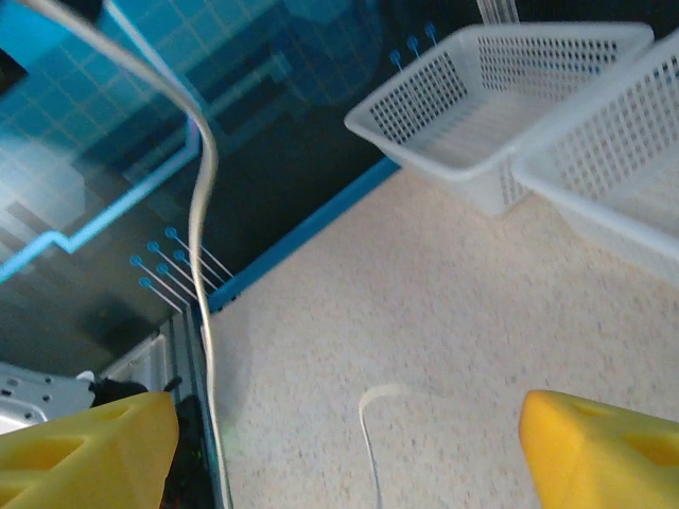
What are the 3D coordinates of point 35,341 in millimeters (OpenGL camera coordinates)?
(-497, -135, -669)

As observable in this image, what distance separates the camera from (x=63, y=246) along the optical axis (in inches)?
24.31

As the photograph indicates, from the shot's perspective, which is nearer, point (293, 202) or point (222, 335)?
point (222, 335)

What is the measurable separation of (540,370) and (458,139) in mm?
410

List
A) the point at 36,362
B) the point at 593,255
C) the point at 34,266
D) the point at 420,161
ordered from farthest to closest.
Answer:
1. the point at 36,362
2. the point at 34,266
3. the point at 420,161
4. the point at 593,255

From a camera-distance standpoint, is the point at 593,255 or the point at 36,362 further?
the point at 36,362

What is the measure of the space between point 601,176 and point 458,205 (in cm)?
17.4

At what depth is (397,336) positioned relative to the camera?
0.460m

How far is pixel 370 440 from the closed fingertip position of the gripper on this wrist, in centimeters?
33.2

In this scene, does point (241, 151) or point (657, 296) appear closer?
point (657, 296)

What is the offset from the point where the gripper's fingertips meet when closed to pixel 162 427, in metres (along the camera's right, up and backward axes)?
(-0.040, -0.002, 0.003)

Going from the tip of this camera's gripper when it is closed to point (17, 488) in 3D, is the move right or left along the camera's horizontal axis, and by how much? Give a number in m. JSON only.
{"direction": "left", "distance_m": 0.048}

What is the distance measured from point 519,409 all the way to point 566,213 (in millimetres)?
183

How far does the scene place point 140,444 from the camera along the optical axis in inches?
3.17

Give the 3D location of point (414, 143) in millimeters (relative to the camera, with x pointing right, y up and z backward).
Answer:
(124, 196, -705)

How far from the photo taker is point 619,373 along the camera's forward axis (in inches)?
12.77

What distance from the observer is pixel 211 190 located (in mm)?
662

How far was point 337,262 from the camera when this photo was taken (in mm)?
605

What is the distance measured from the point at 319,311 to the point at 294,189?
0.253m

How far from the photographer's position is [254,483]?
0.428 meters

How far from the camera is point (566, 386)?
13.32 inches

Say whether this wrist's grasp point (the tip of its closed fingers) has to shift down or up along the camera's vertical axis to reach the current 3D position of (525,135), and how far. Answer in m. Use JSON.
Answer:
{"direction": "up", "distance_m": 0.156}

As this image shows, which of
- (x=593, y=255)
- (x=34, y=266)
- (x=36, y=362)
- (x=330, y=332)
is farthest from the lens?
(x=36, y=362)

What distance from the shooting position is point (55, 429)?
74 millimetres

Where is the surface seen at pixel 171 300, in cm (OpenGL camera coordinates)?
(-29.6, -7.3, -72.3)

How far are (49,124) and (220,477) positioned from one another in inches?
19.59

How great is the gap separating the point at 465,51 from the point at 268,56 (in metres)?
0.321
